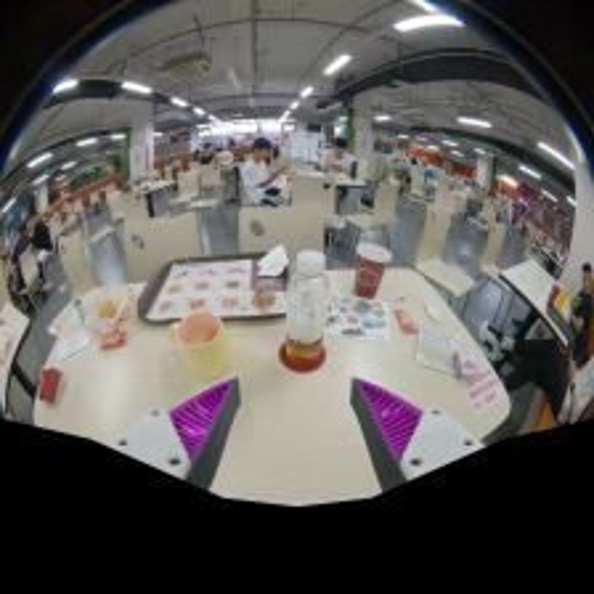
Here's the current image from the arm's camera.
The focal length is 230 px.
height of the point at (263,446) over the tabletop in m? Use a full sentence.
Relative to the tabletop, the height of the point at (263,446) is 0.000 metres.
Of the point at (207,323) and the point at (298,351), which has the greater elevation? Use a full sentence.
Of the point at (207,323) and the point at (298,351), the point at (207,323) is higher.
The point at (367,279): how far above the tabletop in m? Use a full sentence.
The point at (367,279) is 0.058 metres above the tabletop.
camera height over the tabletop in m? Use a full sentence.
The camera is 0.357 metres above the tabletop.
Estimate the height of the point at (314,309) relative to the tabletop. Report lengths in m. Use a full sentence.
Measured up from the tabletop, the point at (314,309) is at 0.136 metres.
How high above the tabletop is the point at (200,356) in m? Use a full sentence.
Measured up from the tabletop, the point at (200,356) is at 0.064 metres.
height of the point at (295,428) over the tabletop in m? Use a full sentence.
The point at (295,428) is 0.000 metres above the tabletop.
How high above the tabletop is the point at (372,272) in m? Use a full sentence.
The point at (372,272) is 0.081 metres above the tabletop.
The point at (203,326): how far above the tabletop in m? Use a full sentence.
The point at (203,326) is 0.061 metres above the tabletop.
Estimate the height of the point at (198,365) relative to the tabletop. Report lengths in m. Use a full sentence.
The point at (198,365) is 0.042 metres above the tabletop.
